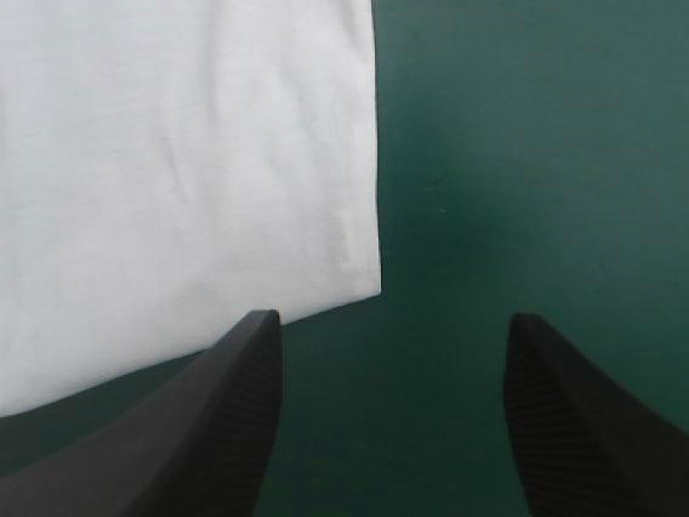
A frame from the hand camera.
Q: need to line the fingers up with the spot at (x=183, y=117), which way, left or right?
A: Left.
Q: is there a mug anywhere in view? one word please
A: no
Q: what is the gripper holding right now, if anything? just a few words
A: nothing, it's open and empty
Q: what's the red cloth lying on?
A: the cloth is actually white, and it's lying on a dark green surface.
